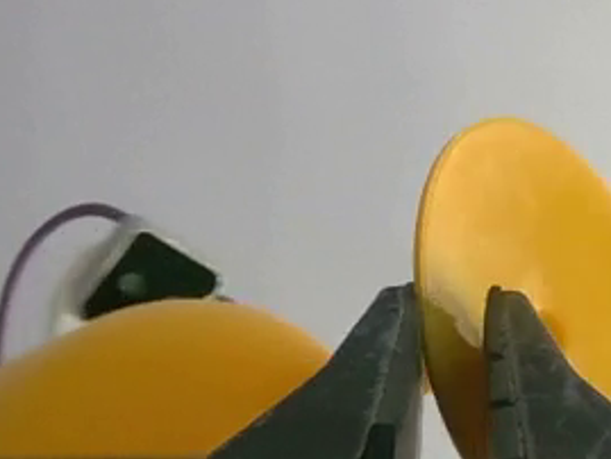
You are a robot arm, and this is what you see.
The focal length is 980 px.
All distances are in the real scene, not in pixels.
| measured distance pixel 525,257 to pixel 44,323 | 27.6in |
| which farther pixel 525,257 or pixel 82,69 | pixel 82,69 |
| est. distance pixel 205,153 to pixel 82,69 | 4.5in |
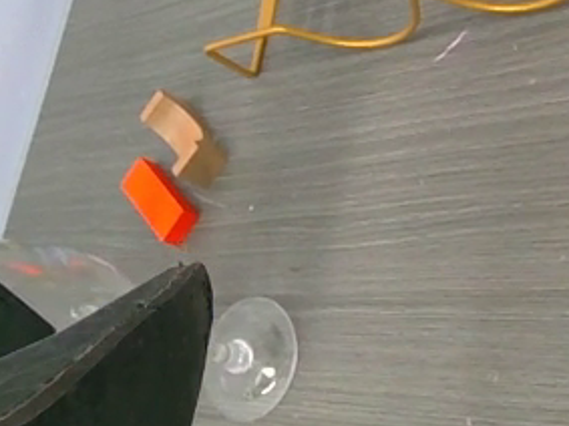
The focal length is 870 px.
| measured distance pixel 190,408 to pixel 129,123 | 21.4in |
| which farther pixel 129,123 or pixel 190,408 | pixel 129,123 |
| est. distance pixel 563,59 to pixel 387,153 | 4.4in |
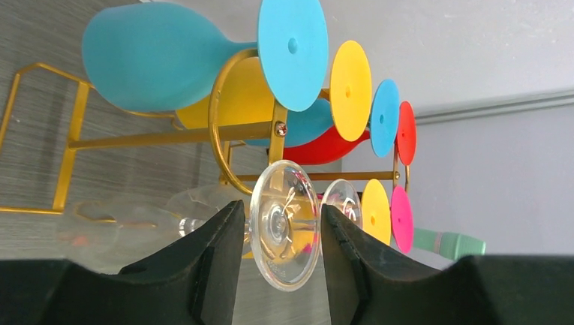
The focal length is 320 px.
| measured distance pixel 491,146 to pixel 358,79 | 29.7in |
| which farther pixel 358,79 or pixel 491,146 | pixel 491,146 |
| est. distance pixel 494,2 to pixel 292,198 | 20.5in |
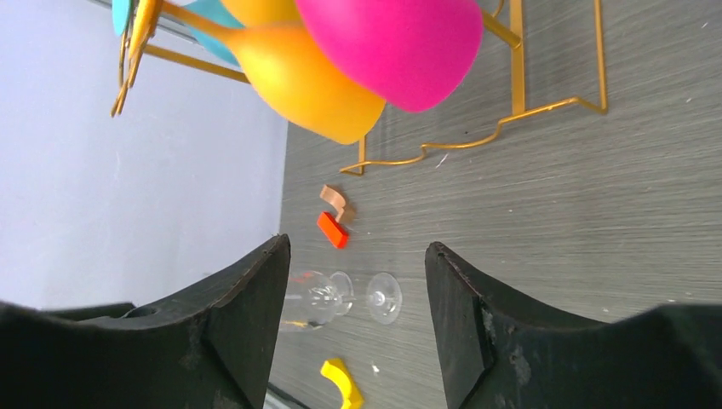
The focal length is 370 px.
| measured distance pixel 396,325 to pixel 308,181 | 13.3in |
| which farther pixel 361,57 or pixel 308,181 | pixel 308,181 |
| est. distance pixel 25,127 to pixel 403,214 | 24.5in |
